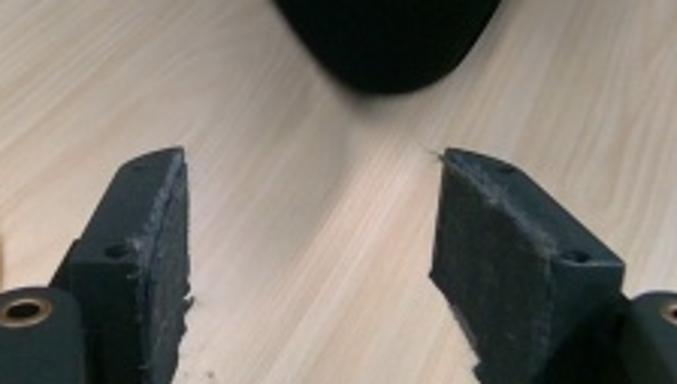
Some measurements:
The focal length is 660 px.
which is nearer, point (669,309) or point (581,116) -> Point (669,309)
how far is point (173,282) from point (666,207) in real life -> 22.9 cm
Point (509,207) is how far from the camera? -> 8.8 cm
Need the closer of point (173,282) and point (64,1) to the camera. -> Point (173,282)
